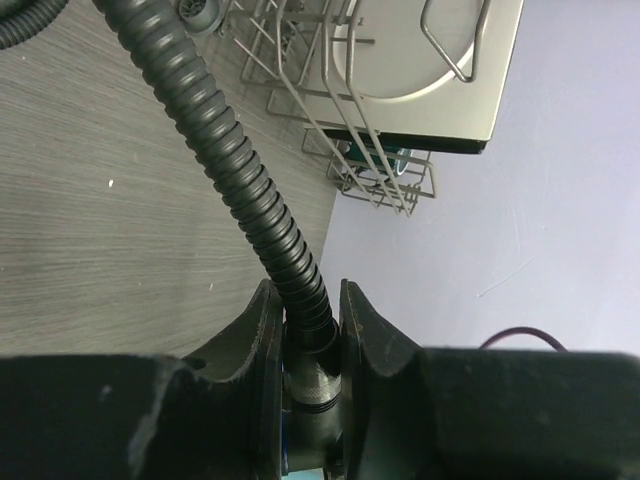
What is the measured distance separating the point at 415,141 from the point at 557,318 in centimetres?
47.3

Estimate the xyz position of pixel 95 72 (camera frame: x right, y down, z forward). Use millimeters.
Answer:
(-152, -114, 262)

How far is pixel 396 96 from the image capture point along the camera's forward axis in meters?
0.38

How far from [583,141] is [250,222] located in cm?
75.5

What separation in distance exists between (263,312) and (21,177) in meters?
0.22

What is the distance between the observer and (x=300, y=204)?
2.060 ft

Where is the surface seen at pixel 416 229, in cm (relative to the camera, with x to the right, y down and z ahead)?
(18.3, -2.4, 75.4)

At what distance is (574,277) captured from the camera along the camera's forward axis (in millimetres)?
669

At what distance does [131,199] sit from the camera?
1.036 ft

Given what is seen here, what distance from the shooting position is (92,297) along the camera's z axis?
0.30 m

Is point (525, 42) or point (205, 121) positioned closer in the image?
point (205, 121)

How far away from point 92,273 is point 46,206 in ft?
0.21

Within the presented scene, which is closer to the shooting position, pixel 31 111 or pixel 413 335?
pixel 31 111

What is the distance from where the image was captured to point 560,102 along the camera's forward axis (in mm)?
680

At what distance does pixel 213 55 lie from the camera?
1.192 feet

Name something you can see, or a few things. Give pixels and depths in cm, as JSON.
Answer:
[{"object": "hose", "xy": [240, 170], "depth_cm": 9.5}]

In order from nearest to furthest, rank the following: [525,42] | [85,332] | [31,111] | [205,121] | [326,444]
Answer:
[205,121]
[326,444]
[31,111]
[85,332]
[525,42]

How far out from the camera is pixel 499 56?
0.35 metres
